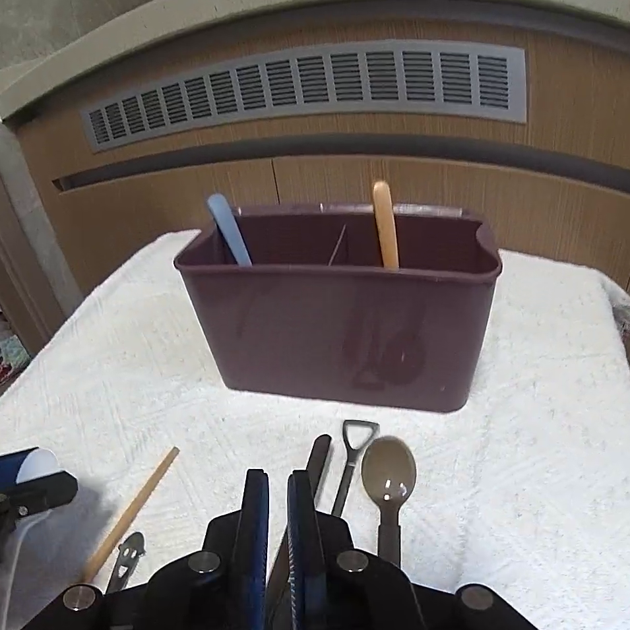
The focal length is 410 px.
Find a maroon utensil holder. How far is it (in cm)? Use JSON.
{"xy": [311, 322], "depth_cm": 23.2}
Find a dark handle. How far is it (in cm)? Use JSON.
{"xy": [387, 531], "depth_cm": 20.2}
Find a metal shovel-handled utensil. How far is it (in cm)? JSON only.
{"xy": [351, 423], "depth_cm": 26.2}
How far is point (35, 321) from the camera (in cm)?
71.4
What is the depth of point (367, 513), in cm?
21.4
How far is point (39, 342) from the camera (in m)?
0.76
